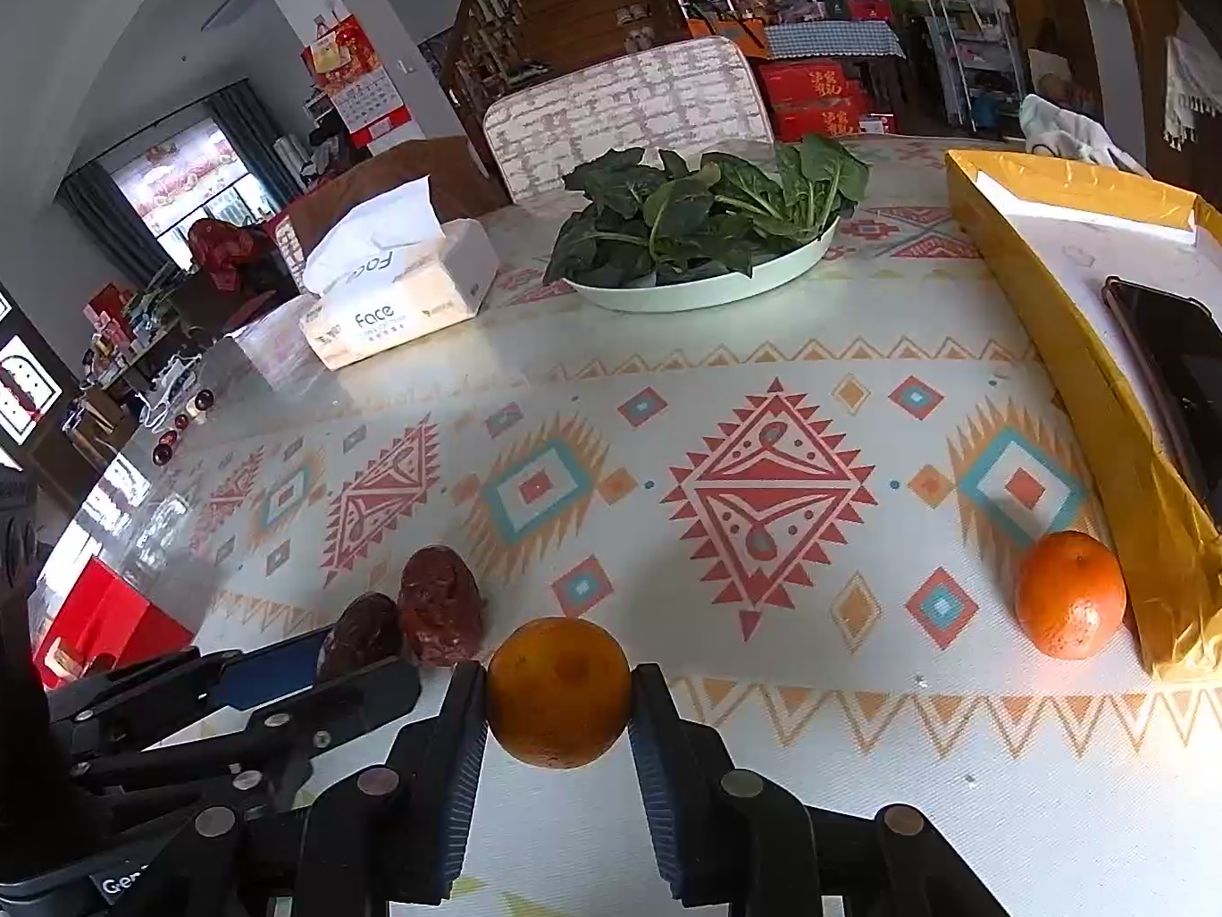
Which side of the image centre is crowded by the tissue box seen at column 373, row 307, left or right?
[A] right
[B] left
B
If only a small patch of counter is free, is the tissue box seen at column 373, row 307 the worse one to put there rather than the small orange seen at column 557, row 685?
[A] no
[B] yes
B
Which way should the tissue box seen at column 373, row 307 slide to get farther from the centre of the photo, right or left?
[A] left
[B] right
A
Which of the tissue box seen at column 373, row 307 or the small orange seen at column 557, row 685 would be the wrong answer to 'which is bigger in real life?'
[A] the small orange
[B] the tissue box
A
